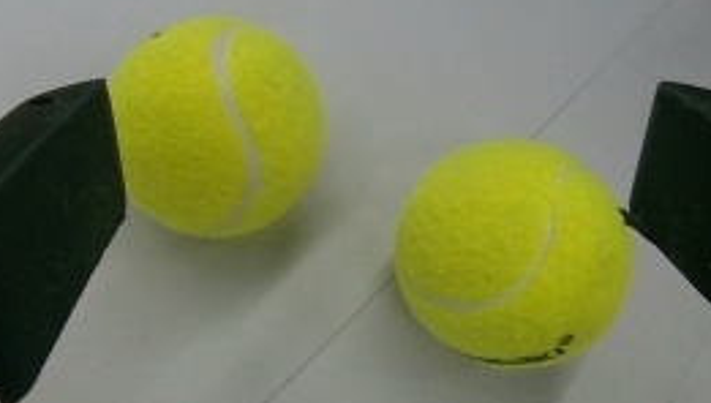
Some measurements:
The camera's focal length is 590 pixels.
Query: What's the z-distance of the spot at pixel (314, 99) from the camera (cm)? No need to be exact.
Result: around 17 centimetres
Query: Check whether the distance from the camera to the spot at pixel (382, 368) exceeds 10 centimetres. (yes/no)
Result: yes
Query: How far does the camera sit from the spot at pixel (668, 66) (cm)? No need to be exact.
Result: around 28 centimetres
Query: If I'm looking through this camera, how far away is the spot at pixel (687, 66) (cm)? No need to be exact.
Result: around 28 centimetres
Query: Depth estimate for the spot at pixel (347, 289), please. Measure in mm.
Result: around 198 millimetres
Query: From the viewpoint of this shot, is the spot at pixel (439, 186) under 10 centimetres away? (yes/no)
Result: no
